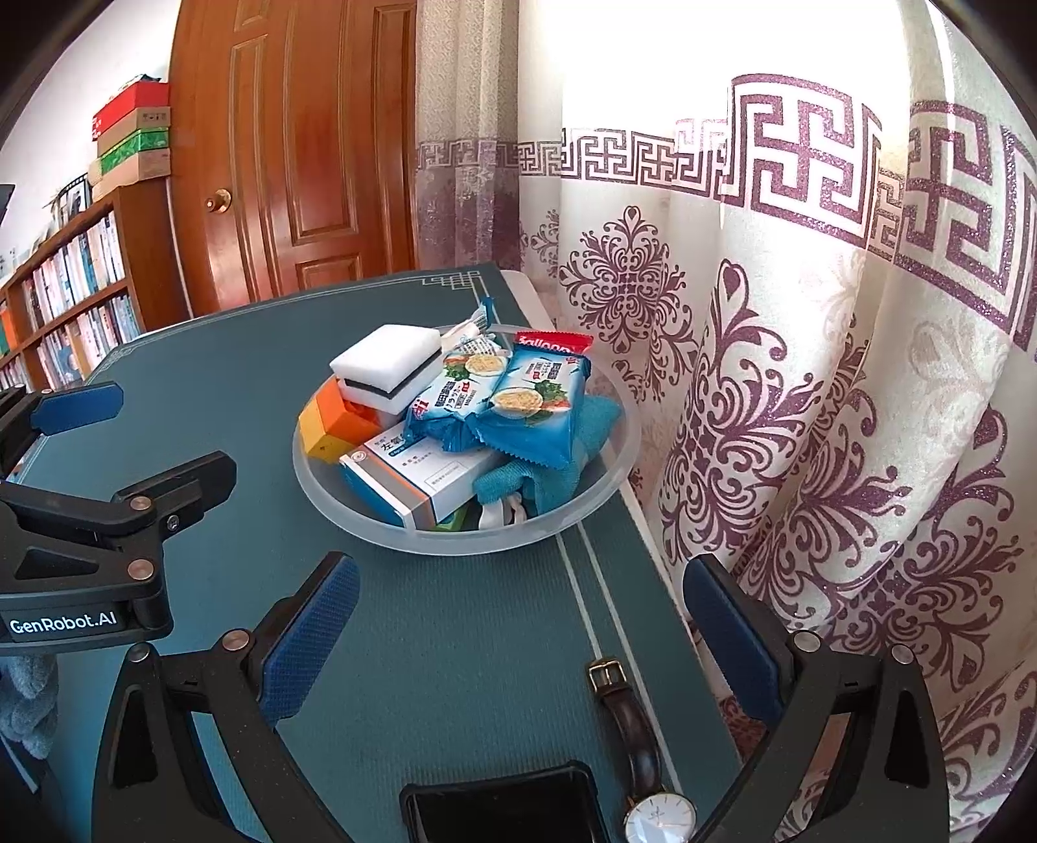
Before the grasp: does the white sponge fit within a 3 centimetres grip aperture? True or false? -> False
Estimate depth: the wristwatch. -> It's about 11.9 centimetres away.
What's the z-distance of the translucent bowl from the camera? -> It's roughly 20.6 centimetres from the lens.
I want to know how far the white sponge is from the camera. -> Somewhere near 19.9 centimetres.
